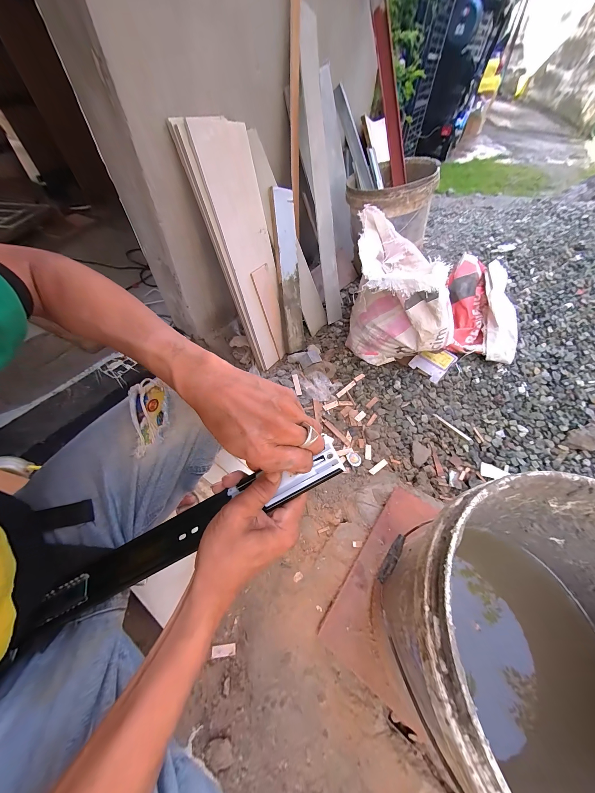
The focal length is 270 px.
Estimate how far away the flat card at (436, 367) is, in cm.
89.5
